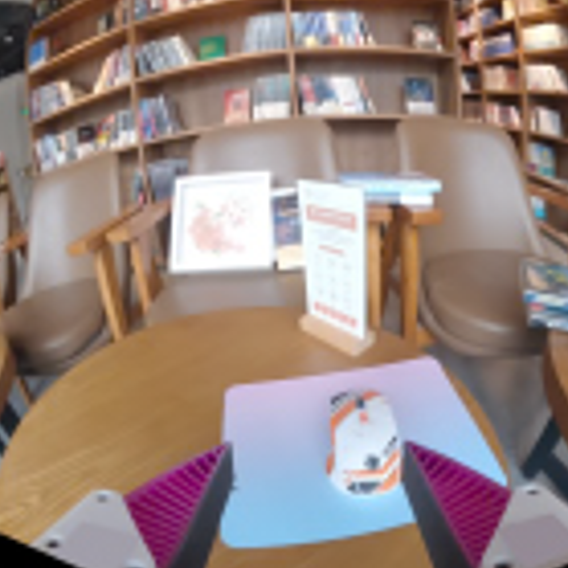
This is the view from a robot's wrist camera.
lens-to-surface at 443,190 distance:
95 cm
the surface at 480,79 depth value:
299 cm
the surface at 67,202 z-depth:
106 cm
farther item, the surface at 190,42 vs the surface at 447,234:
the surface at 190,42
measured depth of the surface at 83,300:
92 cm
